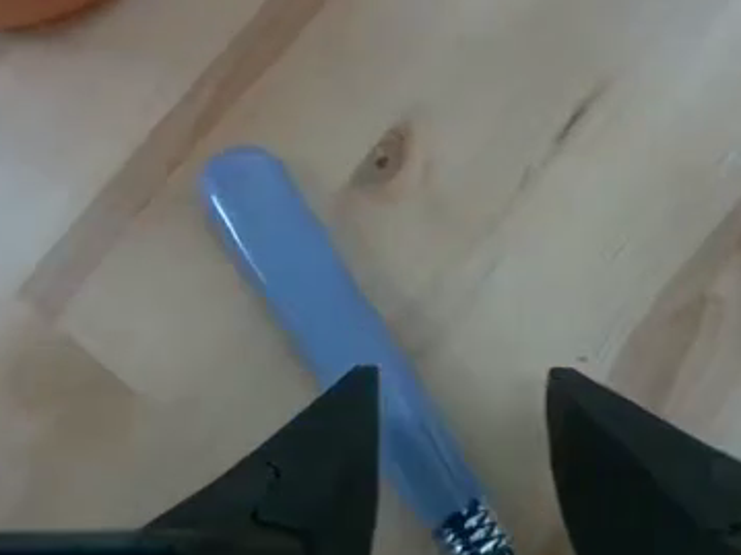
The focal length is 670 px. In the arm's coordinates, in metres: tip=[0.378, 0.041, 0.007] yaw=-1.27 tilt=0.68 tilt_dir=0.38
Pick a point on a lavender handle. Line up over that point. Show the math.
Lavender handle: at (399, 428)
Where the gripper would land: (464, 408)
Offset right in the image ~ -0.012 m
Offset up in the image ~ -0.005 m
Image right, in the arm's axes = (cos(yaw), sin(yaw)) = (cos(-1.27), sin(-1.27)) = (0.296, -0.955)
Image up, in the arm's axes = (-sin(yaw), cos(yaw)) = (0.955, 0.296)
Move = offset right * image right + offset up * image up = -0.012 * (0.296, -0.955) + (-0.005) * (0.955, 0.296) = (-0.008, 0.010) m
Target = tip + move = (0.378, 0.041) + (-0.008, 0.010) = (0.370, 0.051) m
Distance to move = sqrt((-0.008)**2 + 0.010**2) = 0.013 m
Lined up before the move (within 0.02 m)? 0.013 < 0.02, so yes
